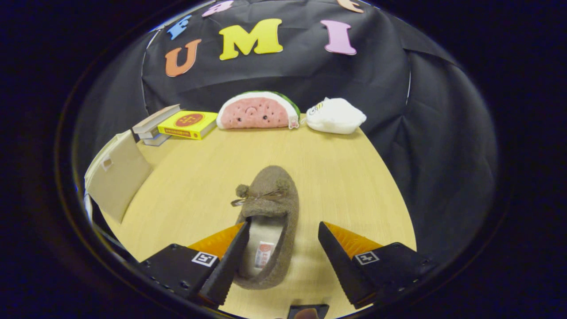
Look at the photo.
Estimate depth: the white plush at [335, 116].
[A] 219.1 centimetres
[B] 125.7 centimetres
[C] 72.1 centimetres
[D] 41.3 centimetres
[D] 41.3 centimetres
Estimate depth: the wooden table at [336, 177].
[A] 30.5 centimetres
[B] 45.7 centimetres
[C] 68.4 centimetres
[A] 30.5 centimetres
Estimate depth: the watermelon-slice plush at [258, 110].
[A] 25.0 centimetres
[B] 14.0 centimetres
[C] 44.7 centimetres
[C] 44.7 centimetres
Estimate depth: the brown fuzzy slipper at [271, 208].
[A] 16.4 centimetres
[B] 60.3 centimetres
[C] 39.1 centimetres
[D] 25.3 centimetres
[A] 16.4 centimetres
